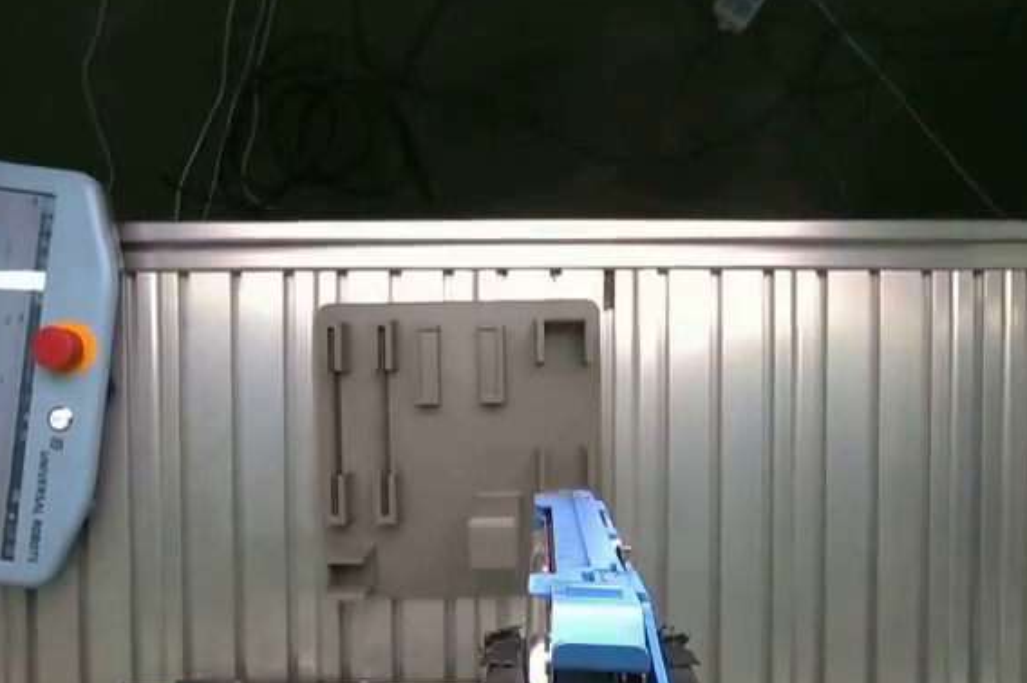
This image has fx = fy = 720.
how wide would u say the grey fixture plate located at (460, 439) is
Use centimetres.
20.6 centimetres wide.
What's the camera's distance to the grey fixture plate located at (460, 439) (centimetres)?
Close to 52.5 centimetres.
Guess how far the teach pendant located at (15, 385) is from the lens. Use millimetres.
Depth: 498 millimetres.
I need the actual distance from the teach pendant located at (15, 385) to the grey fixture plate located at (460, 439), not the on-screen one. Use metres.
Close to 0.315 metres.
